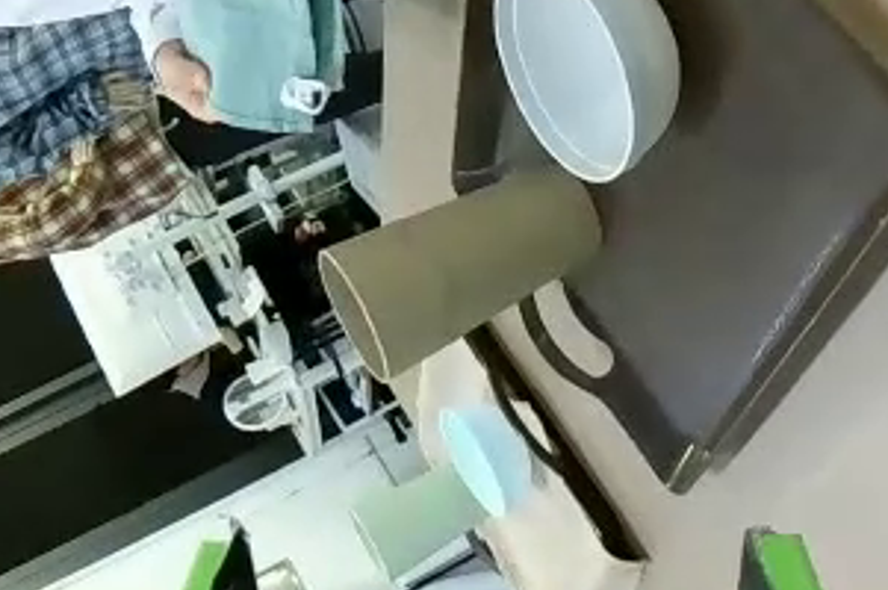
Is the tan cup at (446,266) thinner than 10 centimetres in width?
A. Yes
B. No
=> A
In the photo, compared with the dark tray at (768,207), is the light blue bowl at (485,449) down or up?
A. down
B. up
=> A
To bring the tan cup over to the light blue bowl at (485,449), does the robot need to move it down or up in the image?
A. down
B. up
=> A
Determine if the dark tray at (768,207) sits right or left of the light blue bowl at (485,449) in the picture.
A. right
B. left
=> A
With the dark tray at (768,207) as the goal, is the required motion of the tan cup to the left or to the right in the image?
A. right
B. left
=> A
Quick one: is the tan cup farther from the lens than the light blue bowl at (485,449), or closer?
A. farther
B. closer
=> B
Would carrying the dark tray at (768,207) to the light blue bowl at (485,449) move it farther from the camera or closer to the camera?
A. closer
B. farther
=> B
